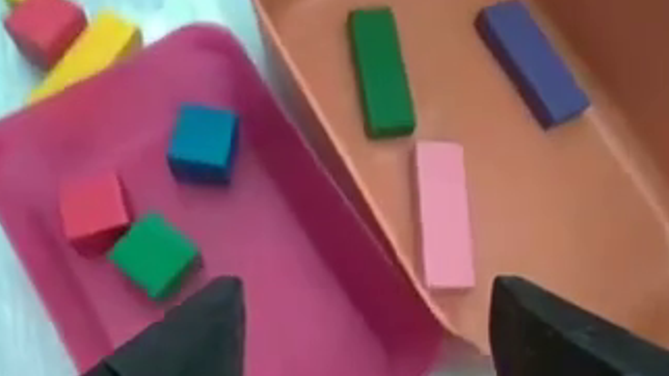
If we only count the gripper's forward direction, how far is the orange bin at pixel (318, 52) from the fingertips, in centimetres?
The orange bin at pixel (318, 52) is 29.1 cm ahead.
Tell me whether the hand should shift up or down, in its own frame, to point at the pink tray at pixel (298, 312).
In the gripper's own frame, the vertical direction toward the pink tray at pixel (298, 312) is down.
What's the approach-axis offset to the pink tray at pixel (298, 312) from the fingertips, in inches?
Estimated 7.8 in.
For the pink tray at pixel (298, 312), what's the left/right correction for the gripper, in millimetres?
About 11 mm to the left.
